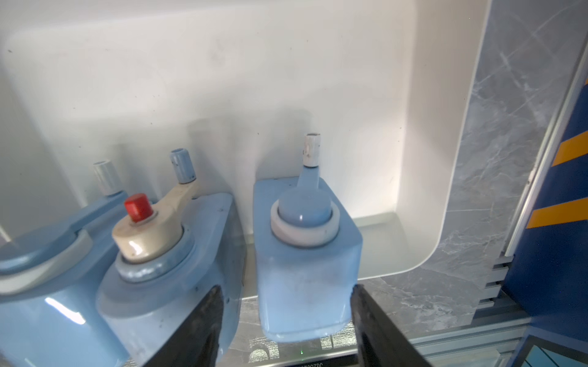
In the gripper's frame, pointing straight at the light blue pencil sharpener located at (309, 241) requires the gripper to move up.
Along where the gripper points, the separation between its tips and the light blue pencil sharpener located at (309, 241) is 10 millimetres.
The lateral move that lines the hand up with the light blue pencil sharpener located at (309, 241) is 9 millimetres to the right.
